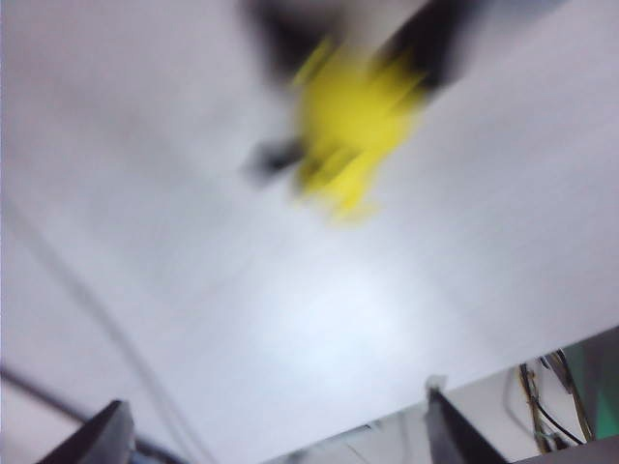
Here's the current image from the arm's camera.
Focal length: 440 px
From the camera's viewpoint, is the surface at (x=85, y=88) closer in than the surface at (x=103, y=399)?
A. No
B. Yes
B.
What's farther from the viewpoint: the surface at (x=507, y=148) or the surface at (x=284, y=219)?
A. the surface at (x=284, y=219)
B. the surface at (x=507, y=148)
A.
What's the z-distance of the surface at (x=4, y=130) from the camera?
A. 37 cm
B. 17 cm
B.
